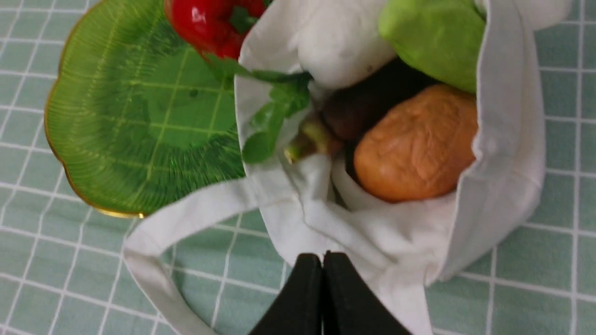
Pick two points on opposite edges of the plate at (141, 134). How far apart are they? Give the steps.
Actual span: about 15.8 cm
Opposite edges: (47, 139), (211, 72)
Span in pixels = sqrt((211 - 47)^2 + (139 - 72)^2) = 177 px
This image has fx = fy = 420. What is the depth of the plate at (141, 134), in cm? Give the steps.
Distance = focal length * actual span / span in pixels = 420 * 15.8 / 177 = 37.5 cm
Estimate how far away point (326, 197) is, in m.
0.270
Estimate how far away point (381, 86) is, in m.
0.300
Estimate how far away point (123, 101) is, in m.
0.409
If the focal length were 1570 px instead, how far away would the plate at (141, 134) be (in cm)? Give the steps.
Distance = focal length * actual span / span in pixels = 1570 * 15.8 / 177 = 140.1 cm
